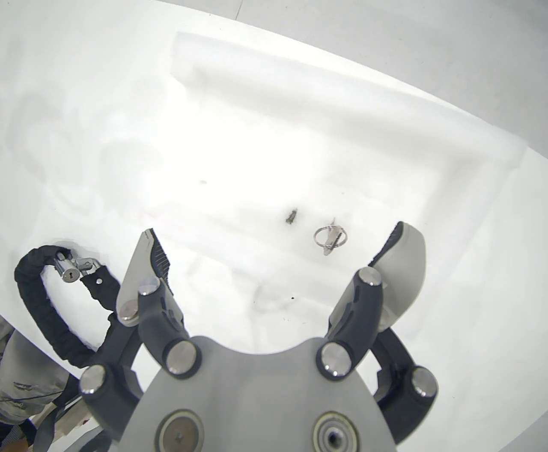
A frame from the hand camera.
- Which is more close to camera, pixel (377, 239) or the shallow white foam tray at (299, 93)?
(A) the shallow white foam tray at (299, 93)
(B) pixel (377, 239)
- (A)
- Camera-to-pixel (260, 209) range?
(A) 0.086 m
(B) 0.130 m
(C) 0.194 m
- (C)
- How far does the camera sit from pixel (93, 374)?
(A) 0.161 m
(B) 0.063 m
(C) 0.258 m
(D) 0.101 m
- (B)
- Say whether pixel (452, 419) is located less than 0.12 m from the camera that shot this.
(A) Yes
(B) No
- (B)
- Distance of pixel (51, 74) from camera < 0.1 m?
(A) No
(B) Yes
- (A)
